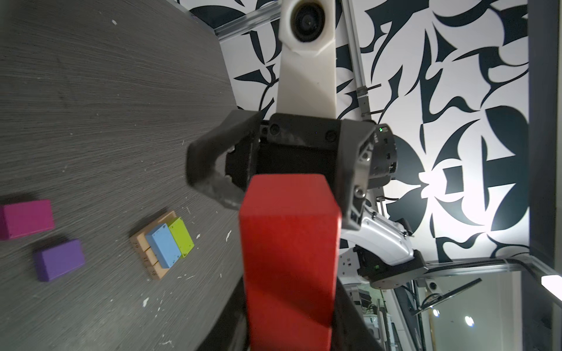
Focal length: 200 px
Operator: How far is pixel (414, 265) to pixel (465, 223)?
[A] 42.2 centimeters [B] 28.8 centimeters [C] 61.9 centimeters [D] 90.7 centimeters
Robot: C
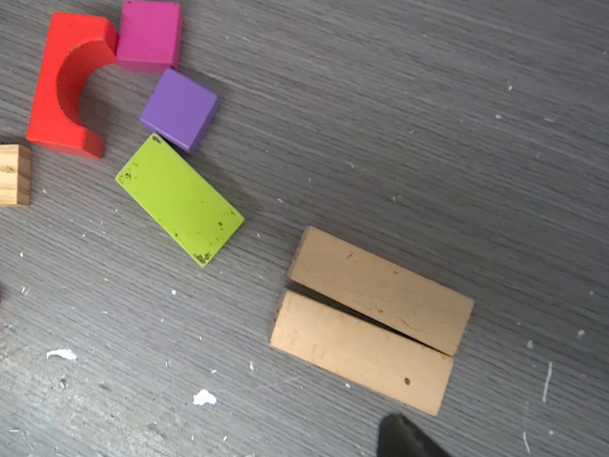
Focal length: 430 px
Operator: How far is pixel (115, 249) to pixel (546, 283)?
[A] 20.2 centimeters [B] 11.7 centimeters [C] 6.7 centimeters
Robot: A
